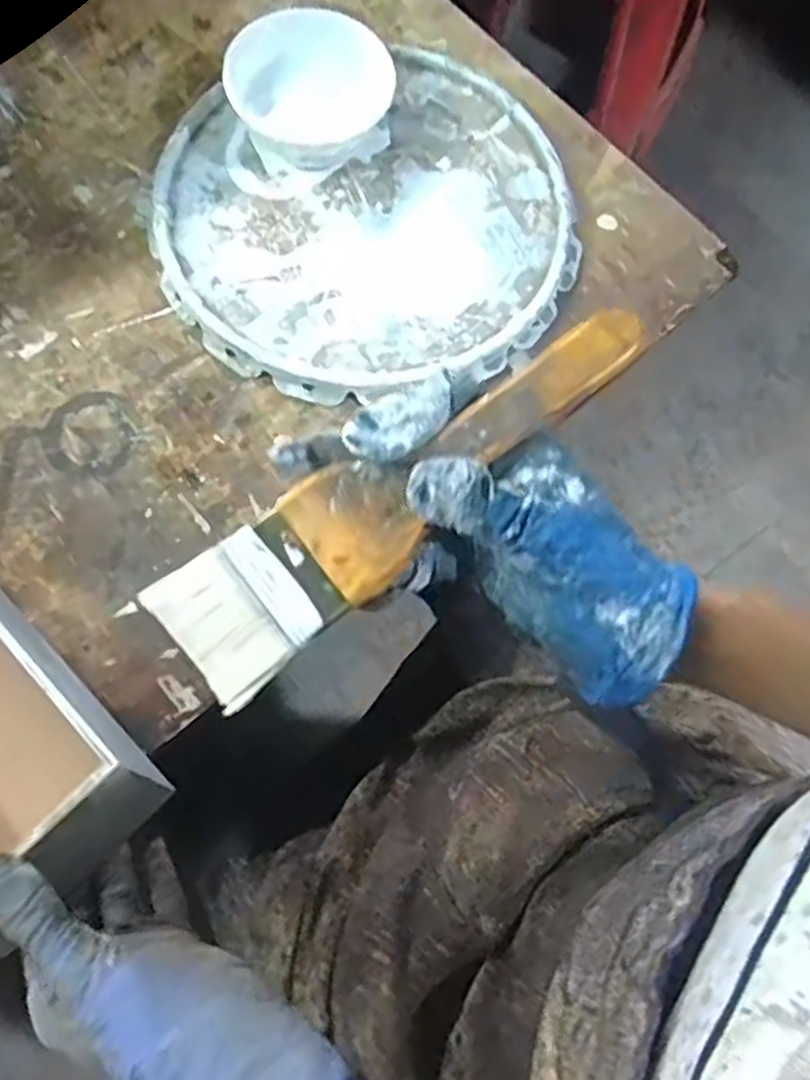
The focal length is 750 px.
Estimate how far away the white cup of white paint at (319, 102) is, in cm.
53.7
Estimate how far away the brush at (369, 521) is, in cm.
28.7
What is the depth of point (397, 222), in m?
0.524
